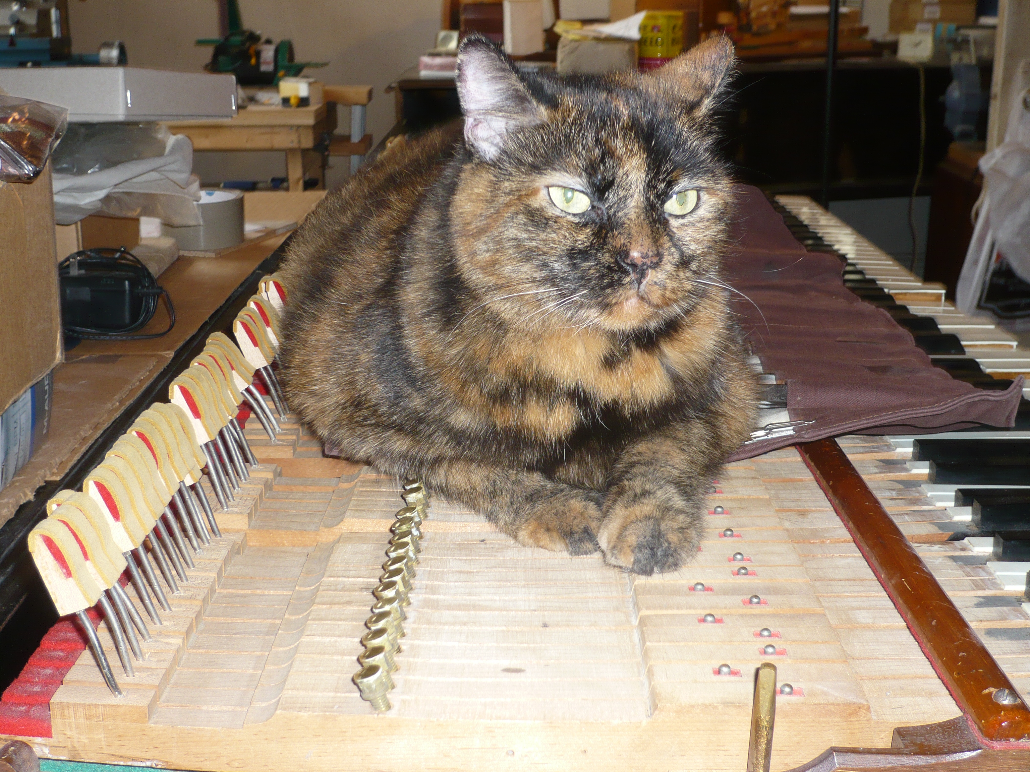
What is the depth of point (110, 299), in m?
0.977
